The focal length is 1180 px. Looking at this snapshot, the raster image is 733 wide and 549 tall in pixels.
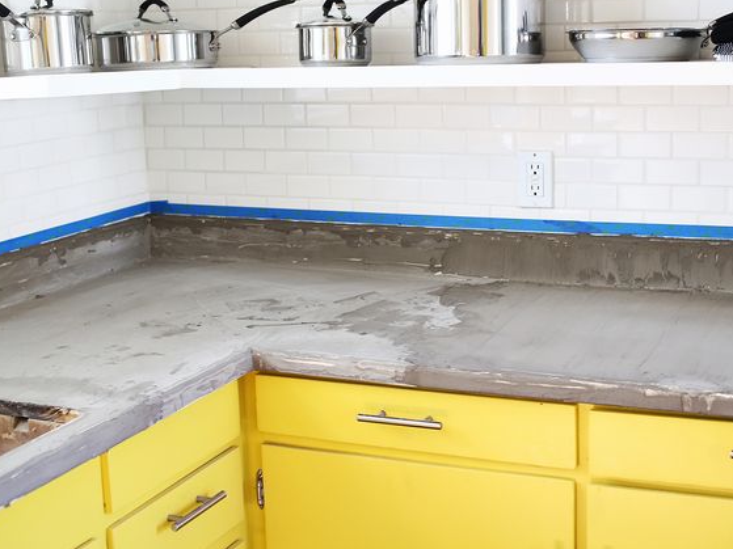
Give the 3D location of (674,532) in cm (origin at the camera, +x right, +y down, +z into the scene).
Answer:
(54, 45, 209)

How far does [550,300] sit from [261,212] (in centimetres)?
84

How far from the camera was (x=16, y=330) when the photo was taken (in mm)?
2484

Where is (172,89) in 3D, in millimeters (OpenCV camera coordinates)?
(-485, -462, 2936)

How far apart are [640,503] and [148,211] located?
164 centimetres

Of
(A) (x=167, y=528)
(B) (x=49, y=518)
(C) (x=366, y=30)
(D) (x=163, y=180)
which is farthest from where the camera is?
(D) (x=163, y=180)

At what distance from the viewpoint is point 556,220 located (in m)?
2.77

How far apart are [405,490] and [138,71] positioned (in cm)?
117

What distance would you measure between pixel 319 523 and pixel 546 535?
0.46 metres

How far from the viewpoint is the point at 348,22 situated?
266cm

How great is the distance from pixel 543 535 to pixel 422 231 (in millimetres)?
941

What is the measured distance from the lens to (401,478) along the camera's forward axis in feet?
7.44

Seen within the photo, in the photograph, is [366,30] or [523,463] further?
[366,30]

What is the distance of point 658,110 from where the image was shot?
8.64 ft

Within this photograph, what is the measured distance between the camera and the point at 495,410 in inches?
85.5

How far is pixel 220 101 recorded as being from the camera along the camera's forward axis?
3071 millimetres

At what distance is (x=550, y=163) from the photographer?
2744mm

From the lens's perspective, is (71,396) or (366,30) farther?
(366,30)

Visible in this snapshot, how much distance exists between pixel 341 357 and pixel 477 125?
2.70 ft

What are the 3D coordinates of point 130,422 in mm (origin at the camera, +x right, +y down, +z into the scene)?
(-393, 246, 1967)

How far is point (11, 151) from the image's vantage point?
269cm

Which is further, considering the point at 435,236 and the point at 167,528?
the point at 435,236

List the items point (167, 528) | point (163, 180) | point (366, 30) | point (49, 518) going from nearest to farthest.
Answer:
point (49, 518), point (167, 528), point (366, 30), point (163, 180)
